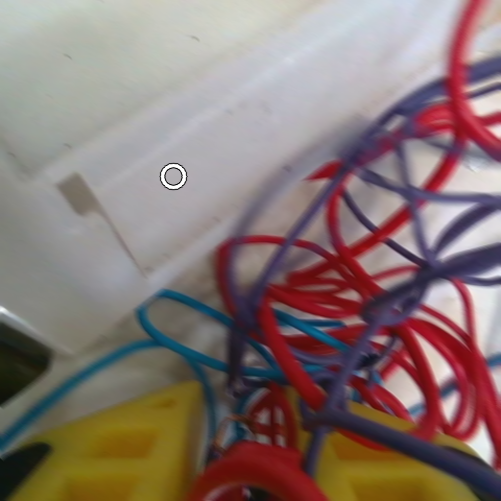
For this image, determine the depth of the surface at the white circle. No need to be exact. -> 51 millimeters
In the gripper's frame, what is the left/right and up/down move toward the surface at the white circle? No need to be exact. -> 9 millimeters to the left; 58 millimeters up
